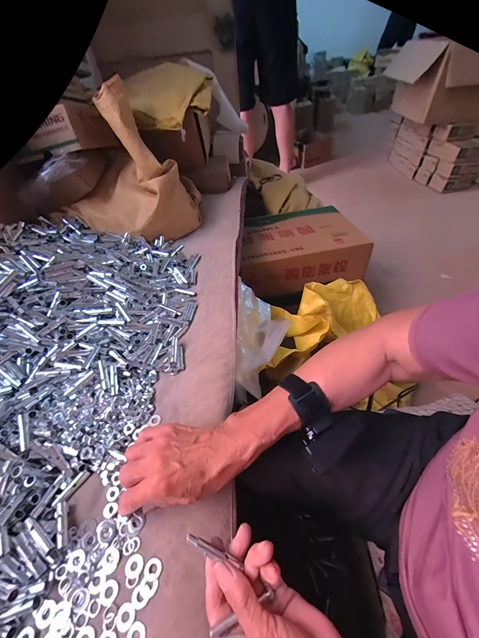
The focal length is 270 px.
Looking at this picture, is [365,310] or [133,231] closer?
[133,231]

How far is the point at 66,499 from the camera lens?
29.8cm

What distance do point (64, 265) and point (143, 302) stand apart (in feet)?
0.50

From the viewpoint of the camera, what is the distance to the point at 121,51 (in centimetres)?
106.9

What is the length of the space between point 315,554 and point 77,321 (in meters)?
0.69

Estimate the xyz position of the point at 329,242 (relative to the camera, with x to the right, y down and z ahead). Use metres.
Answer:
(0.266, -0.227, 0.791)

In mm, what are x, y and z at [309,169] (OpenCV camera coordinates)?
(583, -1253, 2232)

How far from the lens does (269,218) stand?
3.014 ft

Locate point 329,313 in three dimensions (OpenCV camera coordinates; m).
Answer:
(0.215, -0.013, 0.634)

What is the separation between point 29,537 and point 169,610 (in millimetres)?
156

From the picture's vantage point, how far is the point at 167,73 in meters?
0.71

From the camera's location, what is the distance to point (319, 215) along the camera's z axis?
35.26 inches

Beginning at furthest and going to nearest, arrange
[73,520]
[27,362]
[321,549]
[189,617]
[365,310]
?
[365,310] → [321,549] → [27,362] → [73,520] → [189,617]

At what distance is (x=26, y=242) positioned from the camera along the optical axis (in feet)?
1.65

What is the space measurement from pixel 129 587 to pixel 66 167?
682 mm

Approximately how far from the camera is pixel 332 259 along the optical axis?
31.25 inches

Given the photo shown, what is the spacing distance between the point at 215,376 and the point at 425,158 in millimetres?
2616

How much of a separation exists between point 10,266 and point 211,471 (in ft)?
1.53

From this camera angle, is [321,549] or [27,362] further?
[321,549]

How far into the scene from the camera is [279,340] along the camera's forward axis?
0.46 metres

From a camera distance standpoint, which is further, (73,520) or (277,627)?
(73,520)

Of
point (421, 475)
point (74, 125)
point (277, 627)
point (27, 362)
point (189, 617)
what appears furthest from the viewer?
point (74, 125)

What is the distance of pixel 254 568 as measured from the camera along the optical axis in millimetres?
232
